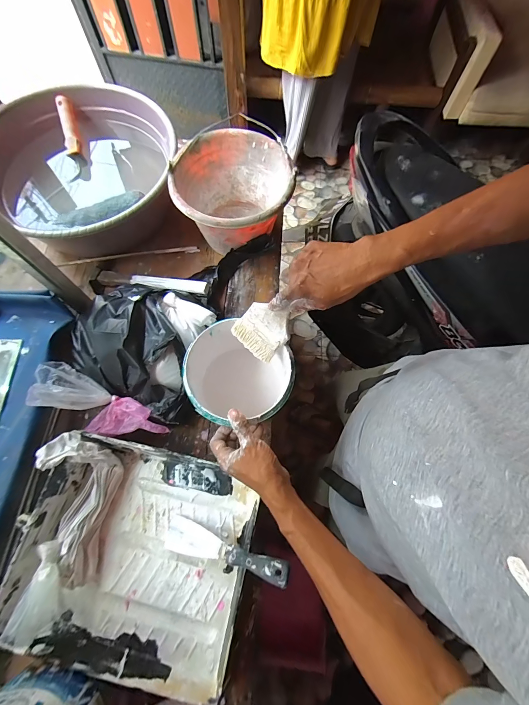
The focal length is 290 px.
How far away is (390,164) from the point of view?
67.5 centimetres

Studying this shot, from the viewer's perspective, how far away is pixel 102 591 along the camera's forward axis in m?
0.47

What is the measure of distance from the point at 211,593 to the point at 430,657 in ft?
1.08

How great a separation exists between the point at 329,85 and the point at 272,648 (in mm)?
2255

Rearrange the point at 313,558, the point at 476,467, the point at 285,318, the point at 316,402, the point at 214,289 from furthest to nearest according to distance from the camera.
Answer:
the point at 316,402 > the point at 214,289 > the point at 285,318 > the point at 313,558 > the point at 476,467

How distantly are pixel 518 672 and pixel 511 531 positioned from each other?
71 millimetres

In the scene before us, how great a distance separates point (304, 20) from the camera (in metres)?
1.10

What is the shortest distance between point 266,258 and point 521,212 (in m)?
0.49

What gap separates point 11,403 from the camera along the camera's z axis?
543 mm

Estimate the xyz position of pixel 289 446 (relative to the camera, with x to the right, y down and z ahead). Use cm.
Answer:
(10.6, 40.2, 124.7)

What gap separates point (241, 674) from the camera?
17.92 inches

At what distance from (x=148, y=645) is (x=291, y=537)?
346 millimetres

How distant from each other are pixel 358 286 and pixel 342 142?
2.16 meters

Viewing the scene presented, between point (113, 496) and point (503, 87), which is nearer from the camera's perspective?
point (113, 496)

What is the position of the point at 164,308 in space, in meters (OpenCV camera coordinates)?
(-0.200, -0.087, 0.582)

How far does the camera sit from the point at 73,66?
58.18 inches

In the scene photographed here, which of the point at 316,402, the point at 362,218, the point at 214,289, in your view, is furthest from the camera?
the point at 316,402

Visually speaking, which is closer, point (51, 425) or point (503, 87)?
point (51, 425)

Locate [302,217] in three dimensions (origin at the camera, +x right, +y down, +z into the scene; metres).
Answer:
(0.224, -0.799, 1.721)

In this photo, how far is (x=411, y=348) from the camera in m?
1.03

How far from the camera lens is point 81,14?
1.29 m

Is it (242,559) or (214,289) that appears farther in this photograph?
(214,289)

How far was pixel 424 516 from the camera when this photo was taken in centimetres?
25.6
